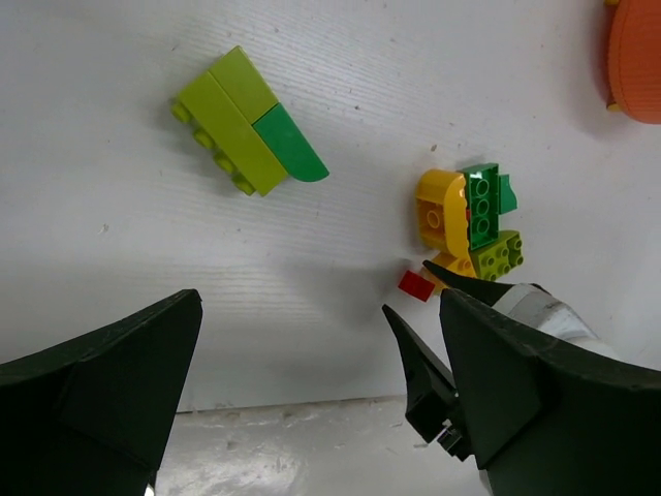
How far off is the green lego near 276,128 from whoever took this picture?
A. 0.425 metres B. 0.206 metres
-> B. 0.206 metres
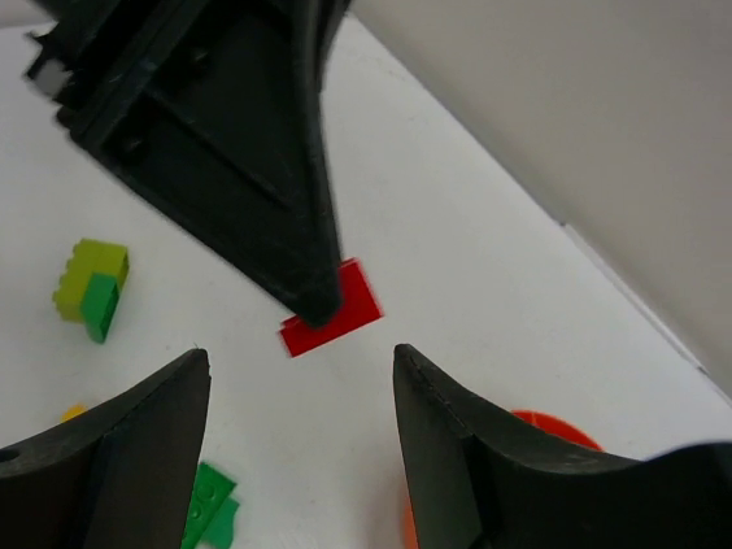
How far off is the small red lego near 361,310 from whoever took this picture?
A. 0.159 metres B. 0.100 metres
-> A. 0.159 metres
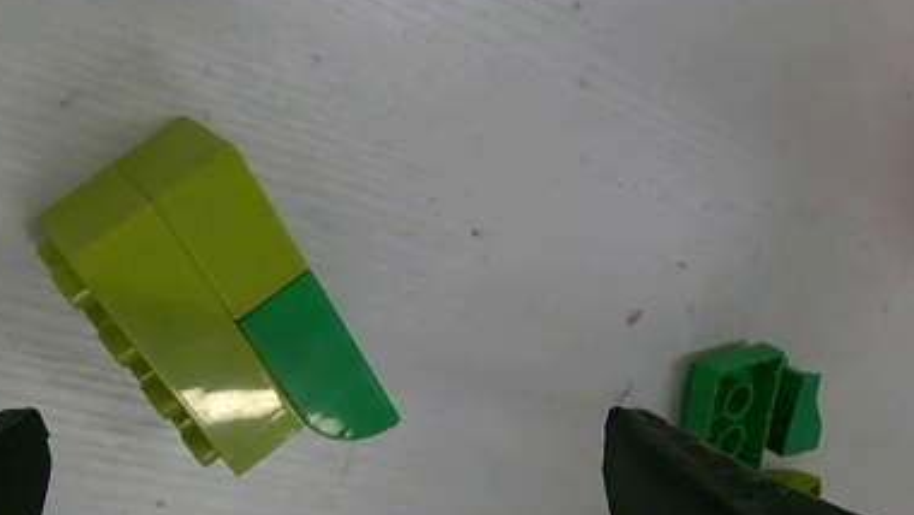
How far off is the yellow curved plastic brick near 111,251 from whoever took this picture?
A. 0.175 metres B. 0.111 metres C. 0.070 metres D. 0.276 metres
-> A. 0.175 metres
